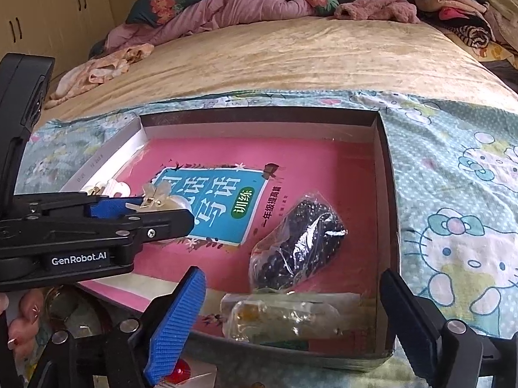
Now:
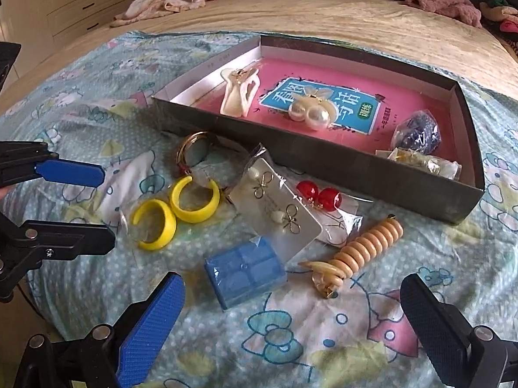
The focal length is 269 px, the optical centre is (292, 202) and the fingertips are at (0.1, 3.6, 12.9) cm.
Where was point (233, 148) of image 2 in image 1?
[93, 295]
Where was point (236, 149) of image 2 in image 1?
[95, 296]
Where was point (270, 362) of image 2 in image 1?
out of view
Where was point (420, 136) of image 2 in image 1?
[295, 252]
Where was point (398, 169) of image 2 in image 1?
[239, 347]
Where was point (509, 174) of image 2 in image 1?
[468, 240]
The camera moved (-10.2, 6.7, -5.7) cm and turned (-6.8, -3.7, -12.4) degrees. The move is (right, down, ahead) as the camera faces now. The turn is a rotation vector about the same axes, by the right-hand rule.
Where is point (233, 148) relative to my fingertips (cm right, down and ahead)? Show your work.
In image 1: (93, 295)
Lens distortion: too large to triangulate
Depth by eye ~ 22.4 cm
Right of the camera ~ -5.0 cm
Down from the camera ~ -4.7 cm
Offset = (right, down, depth) - fingertips = (-5.0, -4.7, 22.4) - (0.1, 3.6, 12.9) = (-5.1, -8.3, 9.5) cm
Between the fingers? no
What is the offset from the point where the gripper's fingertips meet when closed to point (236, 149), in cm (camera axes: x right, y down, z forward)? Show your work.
In image 1: (95, 296)
Lens distortion: too large to triangulate
Depth by eye ~ 22.1 cm
Right of the camera ~ -4.7 cm
Down from the camera ~ -4.5 cm
Offset = (right, down, depth) - fingertips = (-4.7, -4.5, 22.1) - (0.1, 3.6, 12.9) = (-4.8, -8.1, 9.2) cm
Between the fingers? no
